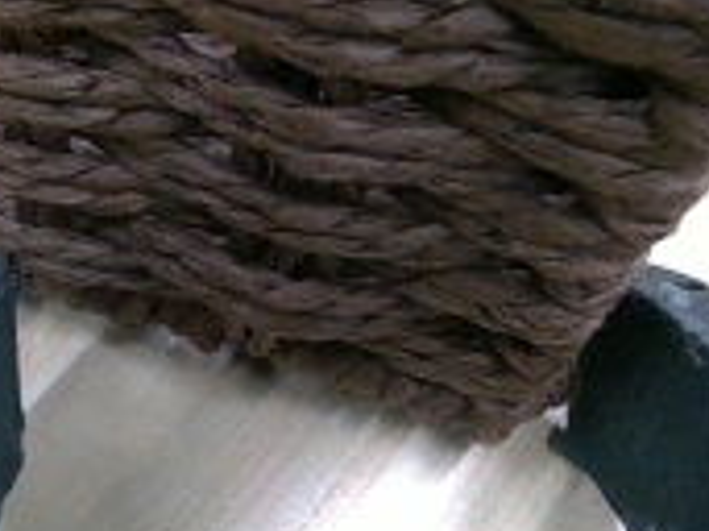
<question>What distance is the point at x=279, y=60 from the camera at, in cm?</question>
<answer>8.0cm.</answer>
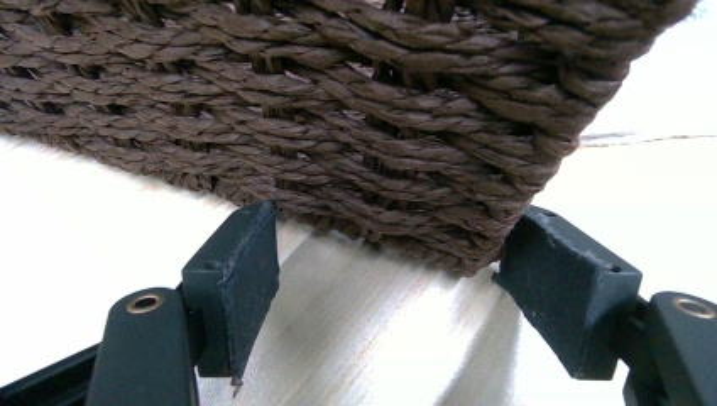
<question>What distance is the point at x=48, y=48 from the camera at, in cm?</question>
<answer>10.0cm.</answer>
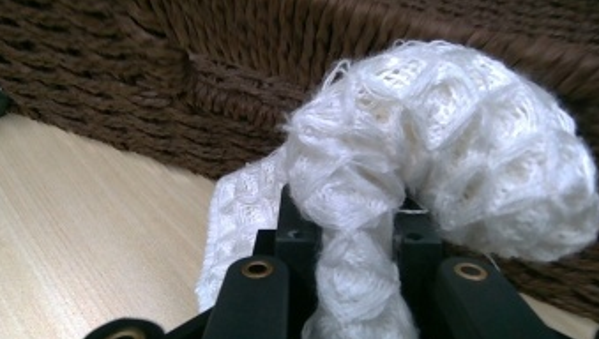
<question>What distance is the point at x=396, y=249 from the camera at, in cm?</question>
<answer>7.9cm.</answer>
